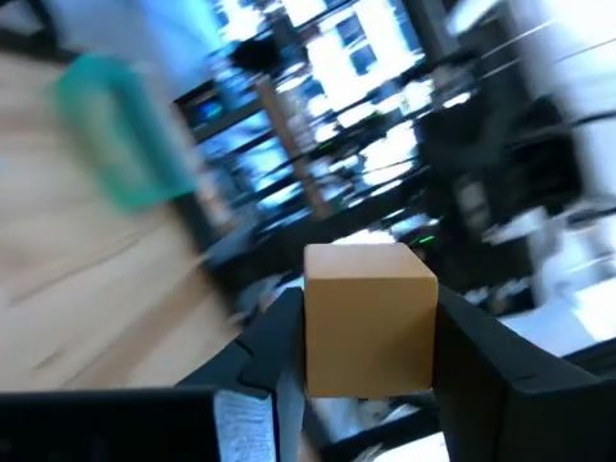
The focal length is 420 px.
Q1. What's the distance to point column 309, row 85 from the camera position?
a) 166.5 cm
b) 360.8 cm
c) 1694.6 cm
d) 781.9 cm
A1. b)

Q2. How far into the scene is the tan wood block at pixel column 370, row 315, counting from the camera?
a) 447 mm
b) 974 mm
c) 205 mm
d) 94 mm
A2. d)

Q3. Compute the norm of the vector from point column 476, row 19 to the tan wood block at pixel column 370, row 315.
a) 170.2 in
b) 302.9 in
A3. a)

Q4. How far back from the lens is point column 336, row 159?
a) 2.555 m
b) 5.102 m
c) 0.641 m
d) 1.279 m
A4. a)

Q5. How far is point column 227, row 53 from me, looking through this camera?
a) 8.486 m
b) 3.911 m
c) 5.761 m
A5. b)

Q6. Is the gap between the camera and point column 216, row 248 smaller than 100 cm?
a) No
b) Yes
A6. b)

